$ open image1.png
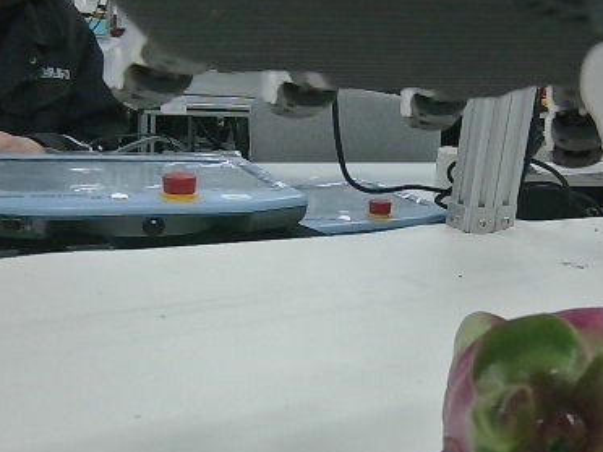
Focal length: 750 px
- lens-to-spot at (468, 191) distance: 0.71 m
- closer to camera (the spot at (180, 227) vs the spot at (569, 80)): The spot at (569, 80)
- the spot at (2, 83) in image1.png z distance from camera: 1.31 m
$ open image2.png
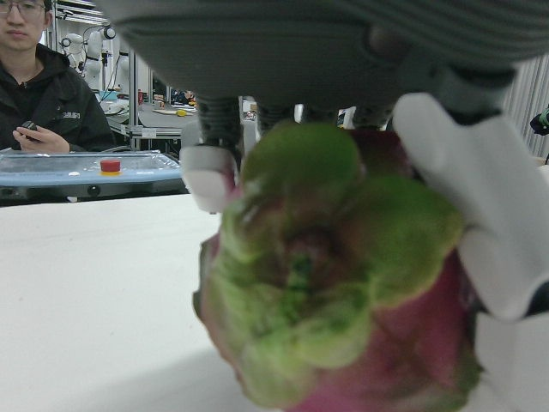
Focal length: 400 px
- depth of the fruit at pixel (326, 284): 0.08 m
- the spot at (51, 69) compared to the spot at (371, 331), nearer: The spot at (371, 331)
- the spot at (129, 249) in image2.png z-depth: 0.39 m
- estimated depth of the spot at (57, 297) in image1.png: 0.47 m
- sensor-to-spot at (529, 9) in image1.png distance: 0.09 m
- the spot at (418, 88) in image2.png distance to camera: 0.08 m
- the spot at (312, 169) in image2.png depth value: 0.09 m
